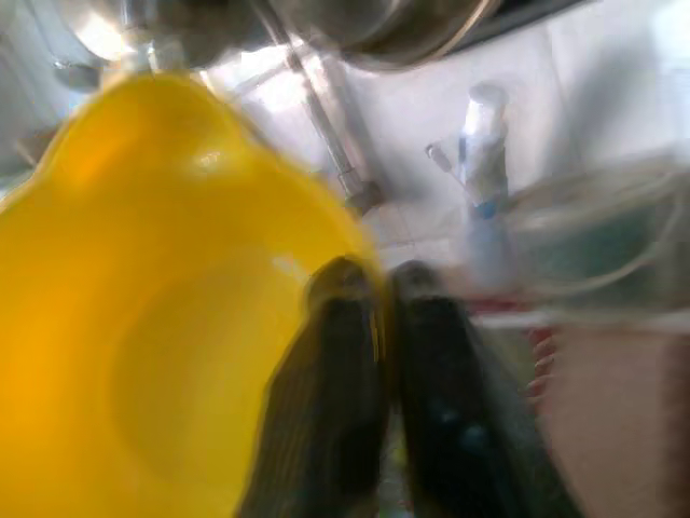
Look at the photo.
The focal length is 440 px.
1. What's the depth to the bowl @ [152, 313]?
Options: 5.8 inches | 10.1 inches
5.8 inches
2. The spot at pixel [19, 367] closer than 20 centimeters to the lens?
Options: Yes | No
Yes
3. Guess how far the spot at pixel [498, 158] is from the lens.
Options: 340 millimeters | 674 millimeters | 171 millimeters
340 millimeters
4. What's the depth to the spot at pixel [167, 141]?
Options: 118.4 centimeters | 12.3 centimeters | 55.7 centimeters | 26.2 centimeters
12.3 centimeters
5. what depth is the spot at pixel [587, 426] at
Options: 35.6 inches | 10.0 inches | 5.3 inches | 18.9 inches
10.0 inches
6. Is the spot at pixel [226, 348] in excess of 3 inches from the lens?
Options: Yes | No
Yes
